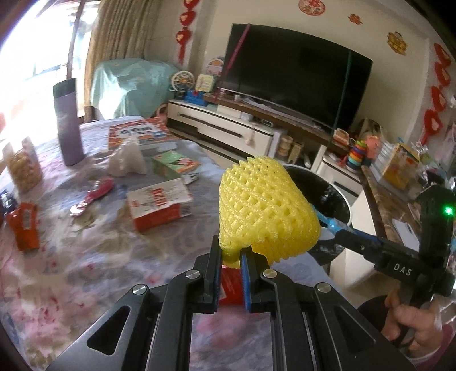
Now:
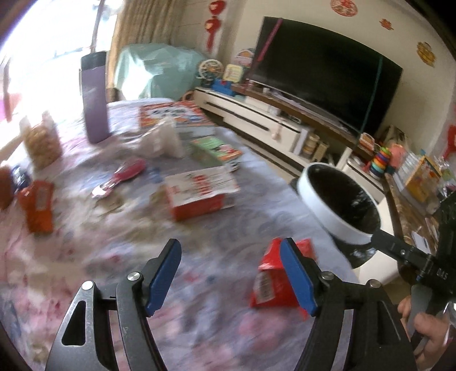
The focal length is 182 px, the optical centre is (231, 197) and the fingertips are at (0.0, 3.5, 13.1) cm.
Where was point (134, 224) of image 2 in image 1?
[105, 236]
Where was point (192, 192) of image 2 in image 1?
[150, 205]
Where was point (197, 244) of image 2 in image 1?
[157, 250]
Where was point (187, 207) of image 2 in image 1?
[146, 218]
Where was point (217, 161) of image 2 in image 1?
[175, 174]
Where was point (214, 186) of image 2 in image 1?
[169, 198]
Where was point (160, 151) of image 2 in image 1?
[126, 169]
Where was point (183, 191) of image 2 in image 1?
[142, 204]
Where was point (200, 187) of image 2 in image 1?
[157, 199]
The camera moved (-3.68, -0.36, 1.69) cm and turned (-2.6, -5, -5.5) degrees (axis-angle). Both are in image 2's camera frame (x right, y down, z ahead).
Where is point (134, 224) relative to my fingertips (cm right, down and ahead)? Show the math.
Same point in image 1: (105, 236)
Lens distortion: too large to triangulate
Depth by eye ≈ 17.7 cm
Right of the camera ≈ -10.5 cm
Down from the camera ≈ 3.0 cm
From the fingertips = (right, down, depth) - fingertips = (-10.5, 3.0, 17.7) - (0.0, 3.5, 13.1) = (-10.5, -0.5, 4.6) cm
Between the fingers? no
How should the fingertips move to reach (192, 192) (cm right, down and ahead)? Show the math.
Same point in image 1: (150, 205)
Lens distortion: too large to triangulate
Depth by eye ≈ 19.5 cm
Right of the camera = (x - centre x) × depth / focal length = (192 - 231) × 19.5 / 182 = -4.2 cm
Down from the camera = (y - centre y) × depth / focal length = (192 - 197) × 19.5 / 182 = -0.5 cm
From the fingertips = (right, down, depth) - fingertips = (-4.2, -0.5, 19.5) - (0.0, 3.5, 13.1) = (-4.2, -4.0, 6.4) cm
Between the fingers? no
